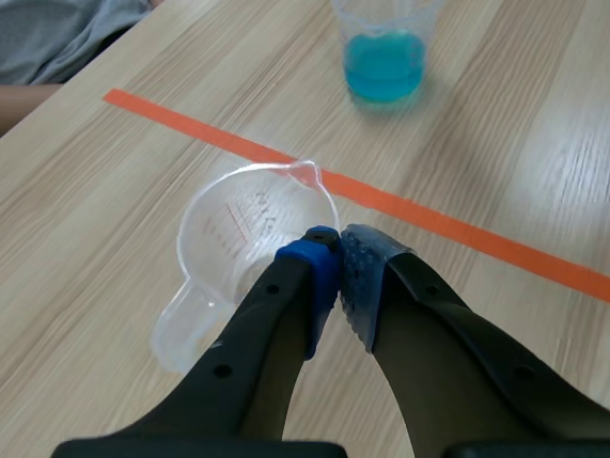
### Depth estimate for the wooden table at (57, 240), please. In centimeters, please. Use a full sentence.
The z-distance from the camera to the wooden table at (57, 240) is 35.9 cm.

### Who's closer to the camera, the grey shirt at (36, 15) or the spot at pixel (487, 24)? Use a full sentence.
Weighing the grey shirt at (36, 15) against the spot at pixel (487, 24) for camera distance, the nearer is the spot at pixel (487, 24).

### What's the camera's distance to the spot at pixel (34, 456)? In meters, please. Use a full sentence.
From where the picture was taken, the spot at pixel (34, 456) is about 0.269 m away.

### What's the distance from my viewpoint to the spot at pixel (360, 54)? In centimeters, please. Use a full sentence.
From where the picture was taken, the spot at pixel (360, 54) is about 36.0 cm away.

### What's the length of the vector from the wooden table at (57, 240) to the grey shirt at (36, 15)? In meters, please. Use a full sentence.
A string stretched from the wooden table at (57, 240) to the grey shirt at (36, 15) would measure 0.493 m.

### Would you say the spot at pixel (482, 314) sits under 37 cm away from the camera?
yes

